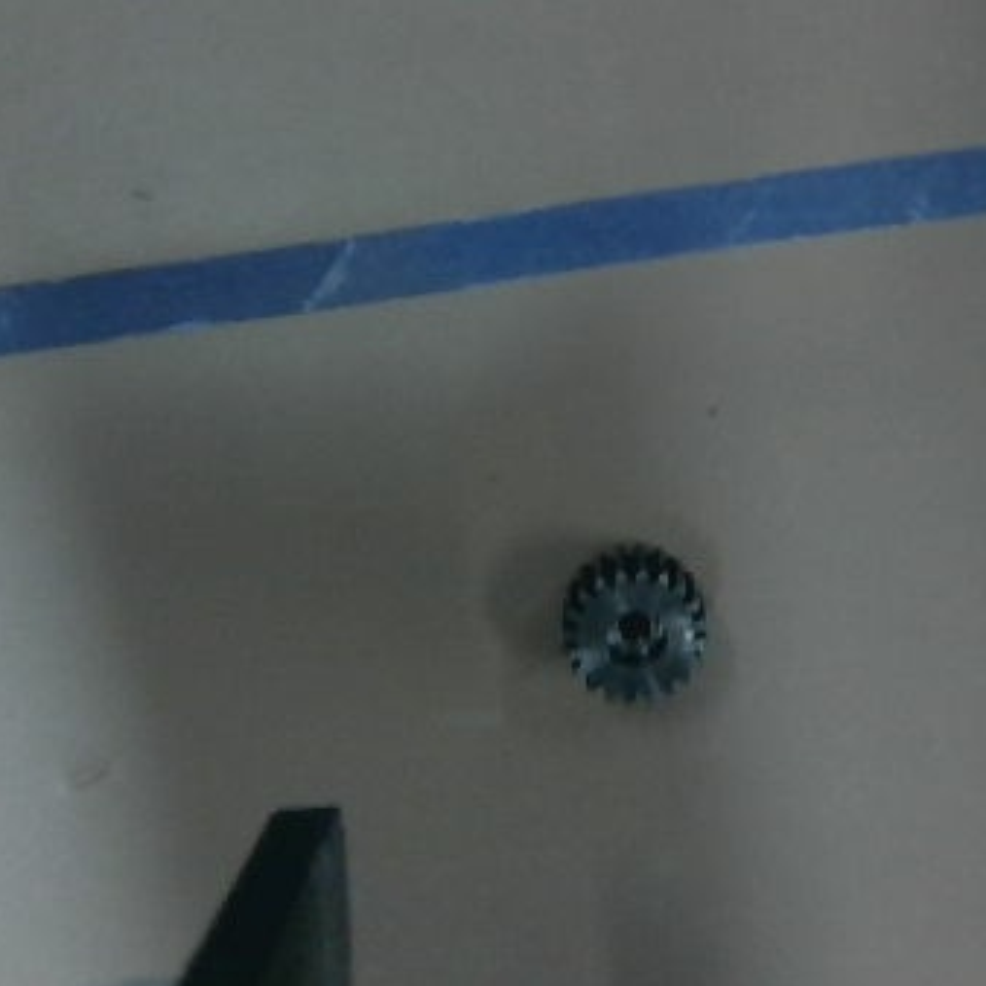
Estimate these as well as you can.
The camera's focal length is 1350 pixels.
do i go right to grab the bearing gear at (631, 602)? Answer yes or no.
no
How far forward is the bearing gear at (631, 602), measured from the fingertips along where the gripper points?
1.8 inches
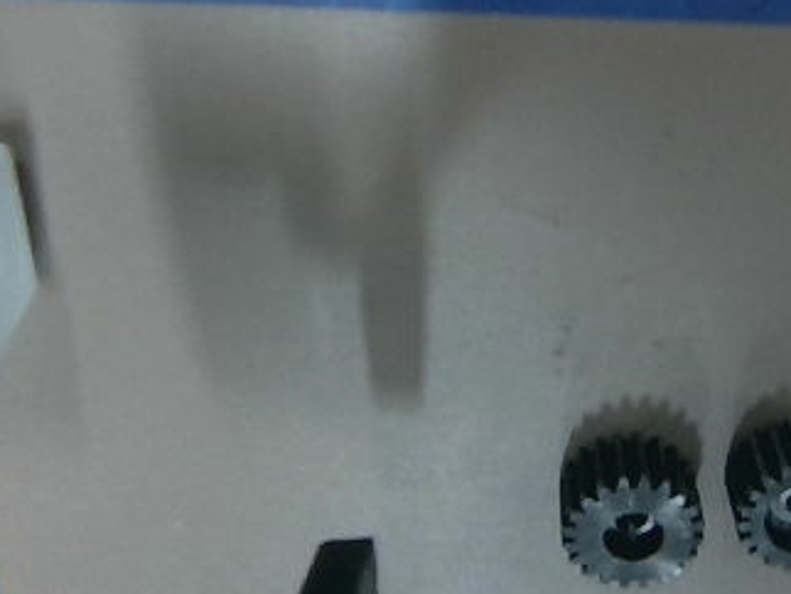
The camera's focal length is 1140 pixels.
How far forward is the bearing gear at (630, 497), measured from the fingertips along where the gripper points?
0.4 inches
